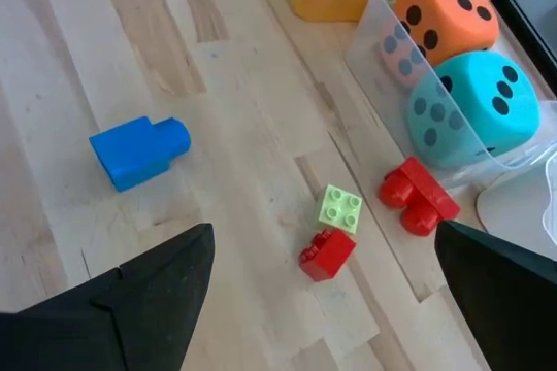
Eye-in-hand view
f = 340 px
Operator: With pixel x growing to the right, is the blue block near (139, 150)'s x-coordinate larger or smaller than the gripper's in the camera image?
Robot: smaller
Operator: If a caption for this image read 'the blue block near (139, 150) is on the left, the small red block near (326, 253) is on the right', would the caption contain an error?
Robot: no
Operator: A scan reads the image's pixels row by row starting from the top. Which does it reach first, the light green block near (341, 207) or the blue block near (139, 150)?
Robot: the blue block
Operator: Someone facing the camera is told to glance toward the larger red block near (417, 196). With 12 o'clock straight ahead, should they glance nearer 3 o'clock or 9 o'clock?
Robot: 9 o'clock
